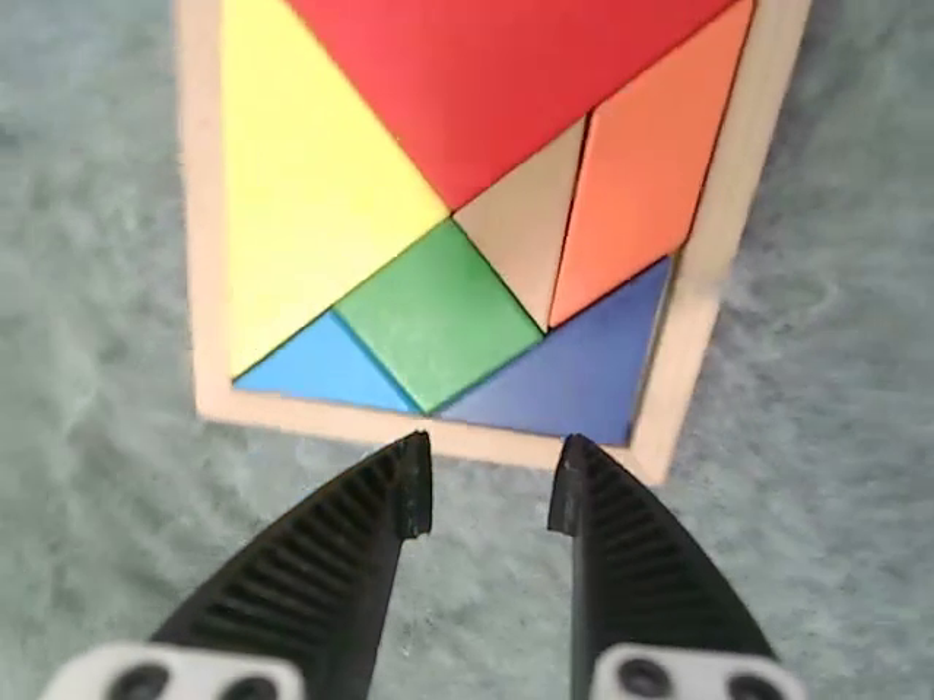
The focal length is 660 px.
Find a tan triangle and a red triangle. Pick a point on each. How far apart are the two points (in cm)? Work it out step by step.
Tan triangle: pixel (527, 228), depth ≈ 15.2 cm
Red triangle: pixel (496, 89), depth ≈ 14.0 cm
Gap in the image plane ≈ 2.8 cm
Depth gap = 15.2 - 14.0 = 1.2 cm
Total distance = sqrt(gap in the image plane^2 + depth gap^2) = sqrt(2.8^2 + 1.2^2) = 3.0 cm
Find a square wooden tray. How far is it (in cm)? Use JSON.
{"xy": [714, 290], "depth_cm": 15.4}
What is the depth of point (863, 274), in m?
0.157
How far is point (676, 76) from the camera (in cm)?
13.6
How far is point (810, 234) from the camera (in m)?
0.155
